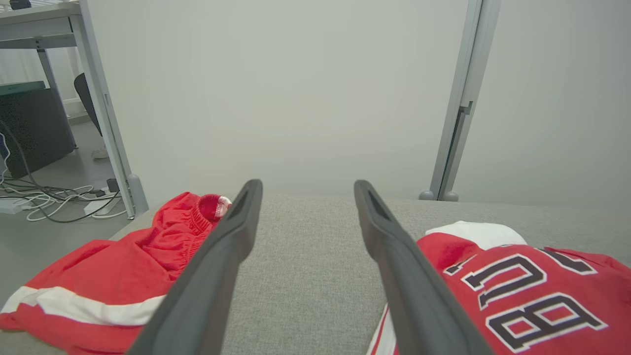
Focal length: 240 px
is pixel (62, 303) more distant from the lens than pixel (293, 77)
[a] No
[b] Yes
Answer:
[a]
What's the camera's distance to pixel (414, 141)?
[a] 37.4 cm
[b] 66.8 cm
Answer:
[b]
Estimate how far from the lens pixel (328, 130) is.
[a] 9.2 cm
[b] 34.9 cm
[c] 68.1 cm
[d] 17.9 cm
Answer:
[c]
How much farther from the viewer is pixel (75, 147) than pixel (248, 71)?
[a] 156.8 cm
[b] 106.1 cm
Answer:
[b]
